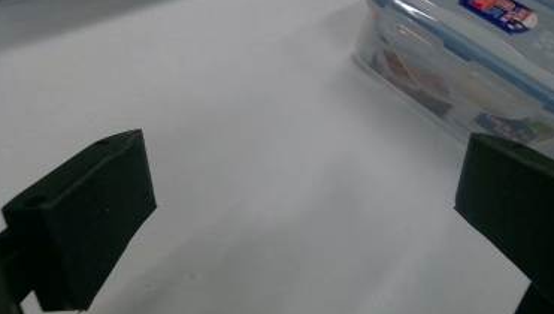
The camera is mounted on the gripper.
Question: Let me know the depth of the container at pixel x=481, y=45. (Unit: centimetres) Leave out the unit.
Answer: 14.9

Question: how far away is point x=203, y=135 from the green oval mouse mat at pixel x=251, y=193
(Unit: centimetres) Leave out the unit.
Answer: green oval mouse mat not found

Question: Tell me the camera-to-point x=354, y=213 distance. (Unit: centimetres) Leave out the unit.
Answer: 14.3

